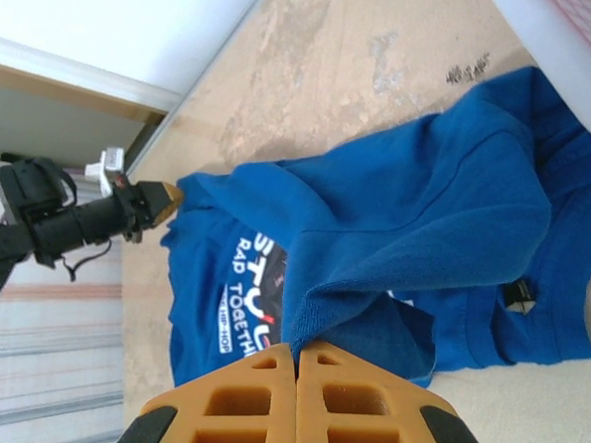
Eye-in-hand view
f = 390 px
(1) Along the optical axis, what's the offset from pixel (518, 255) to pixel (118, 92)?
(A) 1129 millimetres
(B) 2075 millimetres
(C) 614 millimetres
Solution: (C) 614 millimetres
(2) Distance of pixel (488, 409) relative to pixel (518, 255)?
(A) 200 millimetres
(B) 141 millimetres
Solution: (B) 141 millimetres
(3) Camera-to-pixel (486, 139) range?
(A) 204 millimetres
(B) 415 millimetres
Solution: (A) 204 millimetres
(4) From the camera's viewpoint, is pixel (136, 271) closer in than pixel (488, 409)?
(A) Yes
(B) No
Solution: (B) No
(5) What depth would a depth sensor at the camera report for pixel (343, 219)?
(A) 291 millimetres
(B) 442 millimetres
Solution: (A) 291 millimetres
